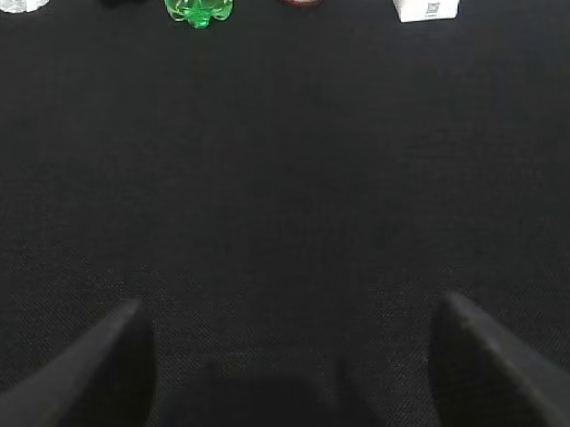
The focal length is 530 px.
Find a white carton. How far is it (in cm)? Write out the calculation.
Location: (428, 1)
Edges: (393, 4), (459, 4)
Span in the image = 459 - 393 = 66 px
Physical span ~ 5.4 cm
Depth = focal length * physical span / span in the image = 530 * 5.4 / 66 = 43.4 cm
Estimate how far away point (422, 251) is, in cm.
31.4
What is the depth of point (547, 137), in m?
0.37
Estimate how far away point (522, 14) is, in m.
0.46
